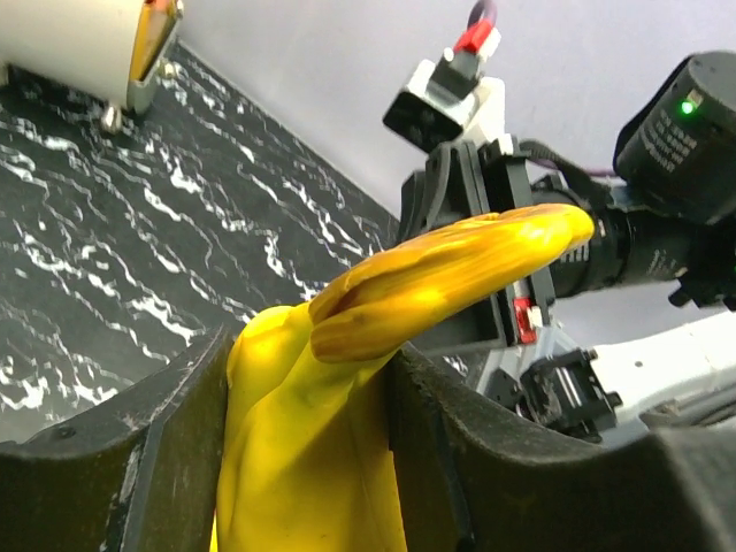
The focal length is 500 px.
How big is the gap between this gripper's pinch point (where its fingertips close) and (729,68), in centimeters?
20.7

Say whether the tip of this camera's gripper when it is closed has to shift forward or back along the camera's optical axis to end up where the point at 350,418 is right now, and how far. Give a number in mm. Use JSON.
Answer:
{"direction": "back", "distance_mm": 30}

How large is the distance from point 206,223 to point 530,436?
52.5cm

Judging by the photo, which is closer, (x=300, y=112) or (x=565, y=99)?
(x=565, y=99)

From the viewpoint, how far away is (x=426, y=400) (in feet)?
0.310

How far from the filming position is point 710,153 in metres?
0.217

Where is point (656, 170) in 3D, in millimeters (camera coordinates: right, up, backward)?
(127, 47, -235)

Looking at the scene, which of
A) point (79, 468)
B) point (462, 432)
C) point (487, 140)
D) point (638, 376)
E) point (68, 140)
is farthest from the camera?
point (68, 140)

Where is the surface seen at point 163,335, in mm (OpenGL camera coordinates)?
(-188, -54, -440)

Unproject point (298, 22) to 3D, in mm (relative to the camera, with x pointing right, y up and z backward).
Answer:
(-103, 372, -721)

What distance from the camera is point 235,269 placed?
0.533 m

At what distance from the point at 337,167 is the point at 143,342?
43.8 cm

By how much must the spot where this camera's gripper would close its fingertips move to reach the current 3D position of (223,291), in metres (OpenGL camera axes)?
(-0.132, 0.004, -0.358)

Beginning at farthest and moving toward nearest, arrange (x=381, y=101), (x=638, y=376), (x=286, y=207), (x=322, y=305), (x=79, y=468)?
1. (x=381, y=101)
2. (x=286, y=207)
3. (x=638, y=376)
4. (x=322, y=305)
5. (x=79, y=468)

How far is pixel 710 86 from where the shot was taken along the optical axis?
21.0 centimetres

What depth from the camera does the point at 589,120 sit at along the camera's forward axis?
64.7 centimetres

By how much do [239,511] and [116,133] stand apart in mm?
568

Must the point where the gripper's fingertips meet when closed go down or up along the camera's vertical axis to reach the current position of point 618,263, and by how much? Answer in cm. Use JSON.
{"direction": "up", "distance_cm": 2.6}

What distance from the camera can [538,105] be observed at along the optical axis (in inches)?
25.97

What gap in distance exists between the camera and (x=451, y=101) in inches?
10.67

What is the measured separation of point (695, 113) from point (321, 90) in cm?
62.2

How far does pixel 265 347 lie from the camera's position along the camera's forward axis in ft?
0.392

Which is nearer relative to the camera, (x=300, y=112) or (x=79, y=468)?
(x=79, y=468)

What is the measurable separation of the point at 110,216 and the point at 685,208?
47.8cm

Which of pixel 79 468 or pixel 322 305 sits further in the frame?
pixel 322 305

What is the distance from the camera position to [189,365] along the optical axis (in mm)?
109

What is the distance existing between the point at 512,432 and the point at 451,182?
181mm
